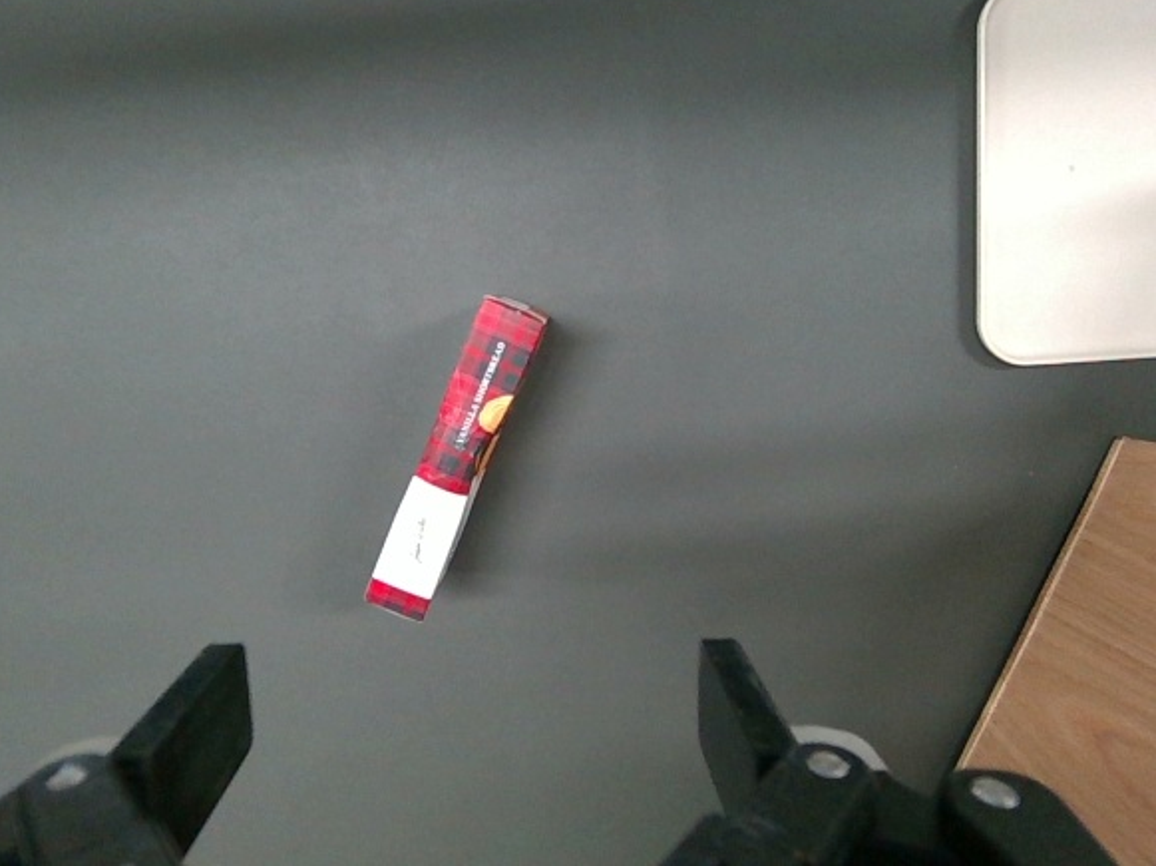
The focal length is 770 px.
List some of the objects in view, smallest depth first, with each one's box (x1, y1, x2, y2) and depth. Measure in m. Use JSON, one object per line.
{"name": "red and white box", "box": [366, 297, 549, 621], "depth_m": 0.477}
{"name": "brown wooden board", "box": [961, 438, 1156, 866], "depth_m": 0.511}

